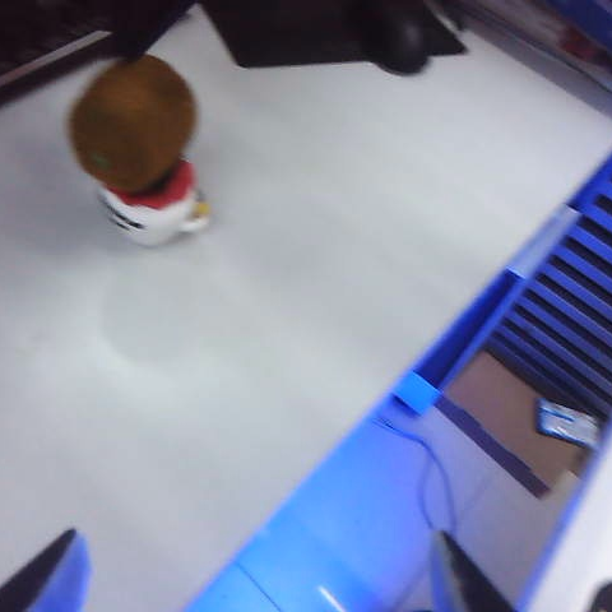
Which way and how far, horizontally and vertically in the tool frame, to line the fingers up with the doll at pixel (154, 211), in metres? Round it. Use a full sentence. Aligning the claw with the doll at pixel (154, 211) in the end effector's frame takes 0.08 metres left and 0.03 metres down.
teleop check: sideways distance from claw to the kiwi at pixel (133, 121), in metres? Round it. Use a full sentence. The left/right displacement of the kiwi at pixel (133, 121) relative to the tool tip is 0.08 metres left.
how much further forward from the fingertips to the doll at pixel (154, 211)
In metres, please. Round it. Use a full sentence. Along the gripper's pointing direction, the doll at pixel (154, 211) lies ahead of the fingertips by 0.24 metres.
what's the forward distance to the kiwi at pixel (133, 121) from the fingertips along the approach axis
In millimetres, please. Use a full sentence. Depth-wise, along the approach, the kiwi at pixel (133, 121) lies in front of the fingers by 212 millimetres.
